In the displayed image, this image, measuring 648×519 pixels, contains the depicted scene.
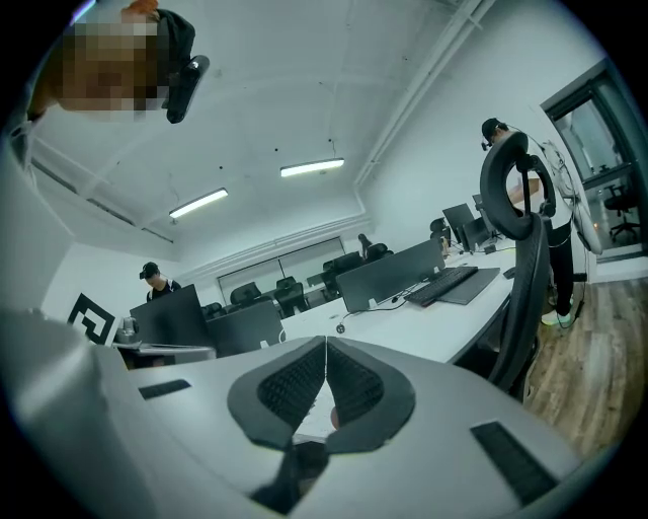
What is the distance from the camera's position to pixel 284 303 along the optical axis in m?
2.531

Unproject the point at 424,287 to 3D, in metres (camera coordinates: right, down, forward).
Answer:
(0.495, 0.142, 0.692)

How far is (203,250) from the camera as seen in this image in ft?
9.898

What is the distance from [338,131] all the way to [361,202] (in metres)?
1.861

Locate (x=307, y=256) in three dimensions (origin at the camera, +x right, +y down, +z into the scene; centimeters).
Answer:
(-53.9, -6.8, 414.6)

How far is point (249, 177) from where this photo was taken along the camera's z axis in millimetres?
2782

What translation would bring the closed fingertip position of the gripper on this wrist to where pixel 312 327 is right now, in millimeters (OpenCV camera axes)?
(-82, 364, 775)

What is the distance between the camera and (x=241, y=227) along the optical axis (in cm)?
323.7

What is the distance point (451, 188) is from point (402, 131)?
1.374 metres

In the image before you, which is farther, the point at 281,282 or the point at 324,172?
the point at 324,172

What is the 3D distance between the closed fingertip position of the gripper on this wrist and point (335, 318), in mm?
876

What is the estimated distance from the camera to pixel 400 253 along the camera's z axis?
90.7 centimetres

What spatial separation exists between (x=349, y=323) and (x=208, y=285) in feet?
13.265

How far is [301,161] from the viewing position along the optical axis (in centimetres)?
289.3

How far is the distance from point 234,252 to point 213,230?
78.2 centimetres

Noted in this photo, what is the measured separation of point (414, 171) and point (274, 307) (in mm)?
2934

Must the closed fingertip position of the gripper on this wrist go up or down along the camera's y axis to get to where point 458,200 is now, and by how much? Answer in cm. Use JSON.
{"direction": "up", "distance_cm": 89.7}

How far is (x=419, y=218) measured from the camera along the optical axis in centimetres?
250.9

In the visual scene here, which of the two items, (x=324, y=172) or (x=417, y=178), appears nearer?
(x=417, y=178)

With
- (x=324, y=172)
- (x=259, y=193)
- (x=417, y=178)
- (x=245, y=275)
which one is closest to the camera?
(x=417, y=178)

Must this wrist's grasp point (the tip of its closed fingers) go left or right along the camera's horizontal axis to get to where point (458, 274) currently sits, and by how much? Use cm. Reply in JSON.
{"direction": "right", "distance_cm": 69.4}

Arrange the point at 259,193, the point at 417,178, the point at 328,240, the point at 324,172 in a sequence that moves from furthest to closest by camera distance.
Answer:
the point at 328,240 > the point at 259,193 > the point at 324,172 > the point at 417,178

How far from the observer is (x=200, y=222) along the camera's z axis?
300.7cm

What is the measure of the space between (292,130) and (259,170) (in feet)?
3.456

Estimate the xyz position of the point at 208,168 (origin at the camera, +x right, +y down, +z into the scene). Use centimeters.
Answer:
(-219.9, -167.8, 215.9)

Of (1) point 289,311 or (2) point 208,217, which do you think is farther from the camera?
(2) point 208,217

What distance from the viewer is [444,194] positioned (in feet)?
6.137
